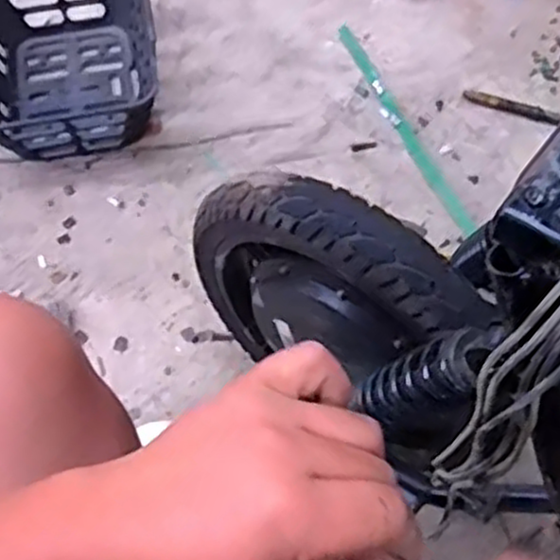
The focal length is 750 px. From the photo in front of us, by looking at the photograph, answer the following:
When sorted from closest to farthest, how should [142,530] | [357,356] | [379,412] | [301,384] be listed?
[142,530], [301,384], [379,412], [357,356]

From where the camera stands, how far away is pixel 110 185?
1191 mm

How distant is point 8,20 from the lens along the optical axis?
134.0 cm

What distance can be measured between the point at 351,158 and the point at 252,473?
3.287 feet

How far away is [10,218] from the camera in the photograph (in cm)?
117.0

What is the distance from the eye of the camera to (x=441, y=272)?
1.974ft

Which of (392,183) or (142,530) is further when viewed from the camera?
(392,183)

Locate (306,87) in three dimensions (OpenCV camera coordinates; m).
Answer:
(0.046, -0.312, 1.298)

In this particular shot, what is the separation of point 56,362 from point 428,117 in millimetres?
962

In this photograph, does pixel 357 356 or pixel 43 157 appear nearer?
pixel 357 356

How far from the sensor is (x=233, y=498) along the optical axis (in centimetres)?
25.2

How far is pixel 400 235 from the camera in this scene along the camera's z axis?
62.5 cm

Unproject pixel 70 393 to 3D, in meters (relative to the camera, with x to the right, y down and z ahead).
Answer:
(-0.118, 0.065, 0.423)

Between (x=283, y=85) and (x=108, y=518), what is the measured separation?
111.0 centimetres

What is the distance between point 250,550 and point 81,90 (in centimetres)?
115.6

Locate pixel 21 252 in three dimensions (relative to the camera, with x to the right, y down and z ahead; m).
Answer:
(-0.382, -0.037, 1.138)

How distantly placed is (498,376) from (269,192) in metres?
0.34

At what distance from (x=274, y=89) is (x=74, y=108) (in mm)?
327

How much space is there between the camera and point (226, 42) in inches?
54.06

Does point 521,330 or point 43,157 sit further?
point 43,157

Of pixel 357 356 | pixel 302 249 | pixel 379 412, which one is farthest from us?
pixel 357 356

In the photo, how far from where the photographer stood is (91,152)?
3.974 feet

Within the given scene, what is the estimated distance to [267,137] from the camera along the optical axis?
1.25 meters
